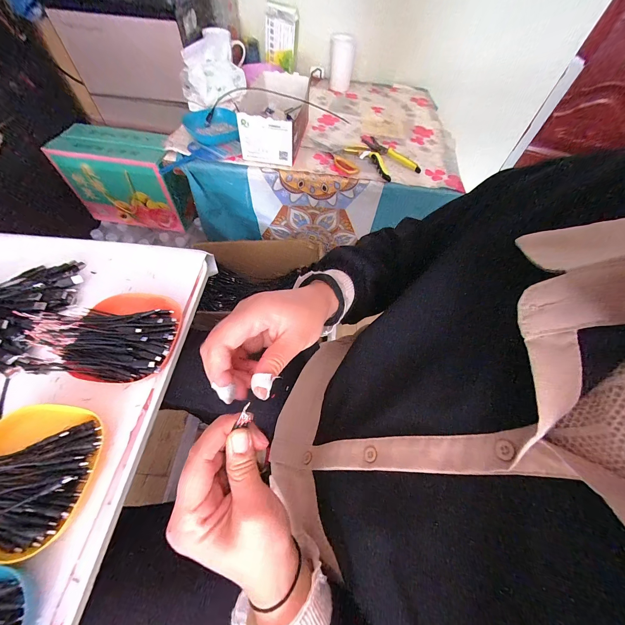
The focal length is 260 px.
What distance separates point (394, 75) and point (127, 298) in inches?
49.79

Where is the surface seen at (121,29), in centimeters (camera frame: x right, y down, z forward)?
(-43.7, -64.9, 60.7)

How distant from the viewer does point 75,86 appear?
731 millimetres

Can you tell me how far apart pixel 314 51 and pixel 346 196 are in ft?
1.986

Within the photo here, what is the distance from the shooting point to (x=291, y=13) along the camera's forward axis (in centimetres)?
74.2

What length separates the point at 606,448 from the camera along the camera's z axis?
0.433 ft

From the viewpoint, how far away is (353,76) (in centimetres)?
99.0

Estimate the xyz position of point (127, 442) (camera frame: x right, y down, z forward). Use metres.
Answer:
(-0.227, 0.160, 0.324)

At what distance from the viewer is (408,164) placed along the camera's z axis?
2.121 ft

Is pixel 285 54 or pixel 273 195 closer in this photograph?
pixel 273 195

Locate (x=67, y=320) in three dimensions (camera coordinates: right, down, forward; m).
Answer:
(-0.339, 0.011, 0.366)

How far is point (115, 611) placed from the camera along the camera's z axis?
31.4 cm

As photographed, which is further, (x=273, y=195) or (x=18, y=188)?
(x=18, y=188)

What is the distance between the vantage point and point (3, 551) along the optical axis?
255 mm

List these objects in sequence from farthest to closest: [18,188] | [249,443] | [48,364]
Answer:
[18,188] → [48,364] → [249,443]

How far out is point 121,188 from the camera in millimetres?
786

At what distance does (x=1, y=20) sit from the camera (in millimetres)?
600

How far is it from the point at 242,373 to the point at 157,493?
2.434ft

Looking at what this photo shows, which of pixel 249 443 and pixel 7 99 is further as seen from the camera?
pixel 7 99

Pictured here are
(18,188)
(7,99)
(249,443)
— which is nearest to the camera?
(249,443)

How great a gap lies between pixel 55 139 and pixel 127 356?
31.75 inches

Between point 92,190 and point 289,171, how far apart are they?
643mm
